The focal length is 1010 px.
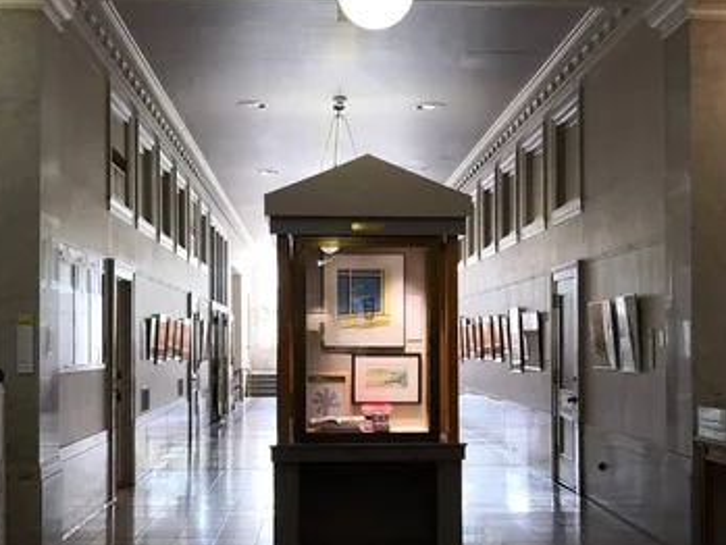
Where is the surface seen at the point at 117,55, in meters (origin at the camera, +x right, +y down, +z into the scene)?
(-2.25, -1.99, 9.45)

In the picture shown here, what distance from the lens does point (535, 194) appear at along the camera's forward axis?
12.0 metres

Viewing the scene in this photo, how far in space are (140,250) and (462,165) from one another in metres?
6.75

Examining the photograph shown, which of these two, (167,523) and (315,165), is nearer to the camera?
(167,523)

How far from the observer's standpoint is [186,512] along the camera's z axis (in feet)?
29.1

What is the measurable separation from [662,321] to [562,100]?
12.1ft

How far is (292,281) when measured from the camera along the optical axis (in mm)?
6275

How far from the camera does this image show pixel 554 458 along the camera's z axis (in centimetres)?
1067

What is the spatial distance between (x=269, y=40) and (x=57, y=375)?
144 inches

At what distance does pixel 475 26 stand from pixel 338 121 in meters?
4.19

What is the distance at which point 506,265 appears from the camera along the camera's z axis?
13.4 metres

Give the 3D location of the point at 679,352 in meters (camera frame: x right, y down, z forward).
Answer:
(2.25, 0.57, 7.16)

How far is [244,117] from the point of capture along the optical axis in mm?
12615

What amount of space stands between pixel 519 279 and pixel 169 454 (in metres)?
4.97

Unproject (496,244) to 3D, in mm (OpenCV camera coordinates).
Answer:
(1875, -391, 14270)

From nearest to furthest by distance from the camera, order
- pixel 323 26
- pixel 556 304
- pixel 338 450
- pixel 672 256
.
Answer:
pixel 338 450, pixel 672 256, pixel 323 26, pixel 556 304

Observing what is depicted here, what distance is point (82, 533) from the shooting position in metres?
7.89

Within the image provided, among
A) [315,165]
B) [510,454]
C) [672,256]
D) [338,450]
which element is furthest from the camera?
[315,165]

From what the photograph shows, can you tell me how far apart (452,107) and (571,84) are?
2.18m

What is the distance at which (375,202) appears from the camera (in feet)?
20.1

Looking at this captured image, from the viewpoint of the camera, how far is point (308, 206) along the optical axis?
6.13 metres

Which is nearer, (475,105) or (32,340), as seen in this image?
(32,340)
